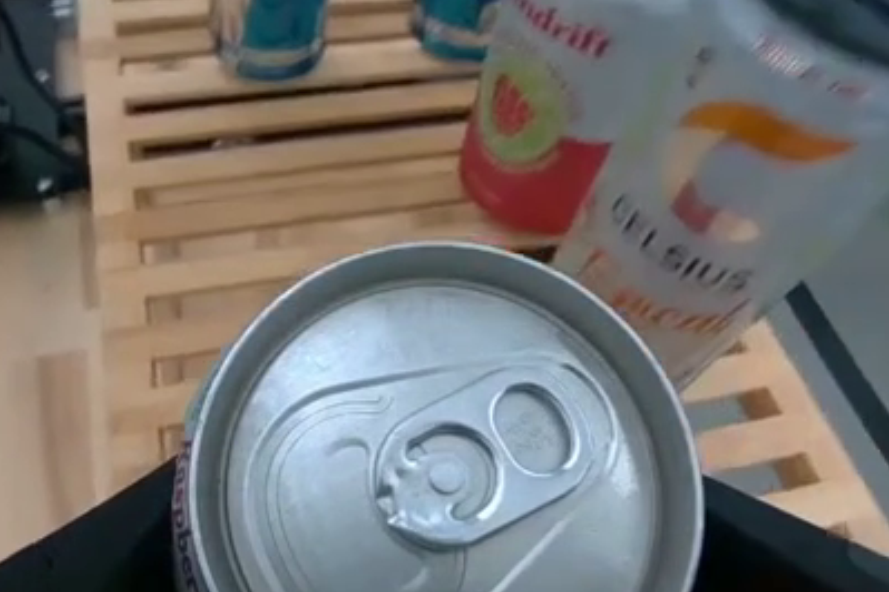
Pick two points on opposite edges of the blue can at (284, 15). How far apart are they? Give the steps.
Physical size ≈ 5.0 cm
Edges: (210, 15), (326, 15)
Size in pixels = 326 − 210 = 116 px
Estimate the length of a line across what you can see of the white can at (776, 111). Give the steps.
Physical size ≈ 5.2 cm
Edges: (691, 19), (870, 211)
Size in pixels = √((870 − 691)² + (211 − 19)²) = 262 px
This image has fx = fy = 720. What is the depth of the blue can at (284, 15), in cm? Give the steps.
Depth = focal length × physical size / size in pixels = 720 × 5.0 / 116 = 31.0 cm
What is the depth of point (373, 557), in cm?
7.4
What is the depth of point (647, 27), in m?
0.206
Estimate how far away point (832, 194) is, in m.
0.138
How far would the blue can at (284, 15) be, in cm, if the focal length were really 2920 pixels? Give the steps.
Depth = focal length × physical size / size in pixels = 2920 × 5.0 / 116 = 125.9 cm
